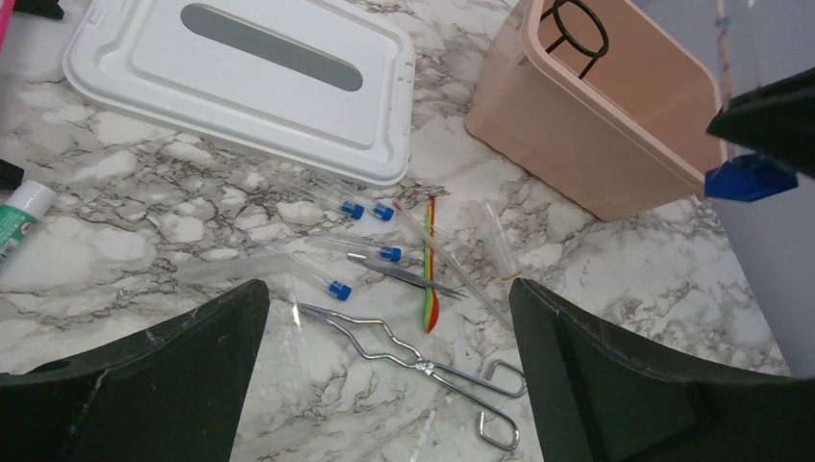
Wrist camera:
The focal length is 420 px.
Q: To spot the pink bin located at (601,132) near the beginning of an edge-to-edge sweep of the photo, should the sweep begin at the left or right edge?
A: right
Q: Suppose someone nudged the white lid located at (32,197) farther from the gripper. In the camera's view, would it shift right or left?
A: left
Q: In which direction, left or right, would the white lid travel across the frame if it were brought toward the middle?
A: right
